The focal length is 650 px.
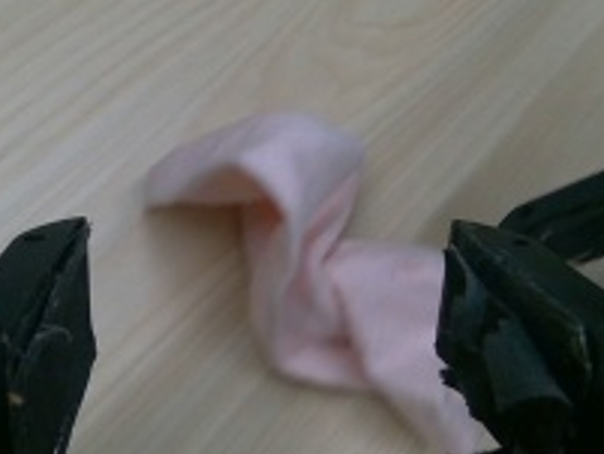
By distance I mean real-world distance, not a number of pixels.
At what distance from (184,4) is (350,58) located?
64 mm

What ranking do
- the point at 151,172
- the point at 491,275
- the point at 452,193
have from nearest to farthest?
the point at 491,275, the point at 151,172, the point at 452,193

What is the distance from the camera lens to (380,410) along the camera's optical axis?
0.186 metres

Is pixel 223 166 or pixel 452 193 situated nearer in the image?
pixel 223 166

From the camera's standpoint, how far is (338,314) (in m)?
0.172

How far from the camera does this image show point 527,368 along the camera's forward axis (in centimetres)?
8.2

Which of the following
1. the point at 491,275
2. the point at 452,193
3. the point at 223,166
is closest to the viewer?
the point at 491,275

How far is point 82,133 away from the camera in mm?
201

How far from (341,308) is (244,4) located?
13.0 centimetres

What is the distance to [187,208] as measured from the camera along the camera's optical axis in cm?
19.9

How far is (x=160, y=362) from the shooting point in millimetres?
175

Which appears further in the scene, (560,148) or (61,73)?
(560,148)

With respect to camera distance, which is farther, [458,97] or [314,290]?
[458,97]

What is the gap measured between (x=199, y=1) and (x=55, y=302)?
0.598 ft

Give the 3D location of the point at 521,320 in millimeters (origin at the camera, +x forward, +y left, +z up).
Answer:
(87, -27, -12)

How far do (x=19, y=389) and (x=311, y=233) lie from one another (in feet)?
0.358

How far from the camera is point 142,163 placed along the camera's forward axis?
0.662ft

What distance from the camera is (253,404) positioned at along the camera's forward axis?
0.581 feet

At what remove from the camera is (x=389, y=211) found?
0.714 ft

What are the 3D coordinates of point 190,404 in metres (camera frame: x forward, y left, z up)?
(0.172, 0.030, -0.048)

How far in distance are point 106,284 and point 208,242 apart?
0.033 m

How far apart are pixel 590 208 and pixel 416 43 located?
108 mm

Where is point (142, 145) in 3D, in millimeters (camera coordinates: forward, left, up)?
(204, 51, 26)
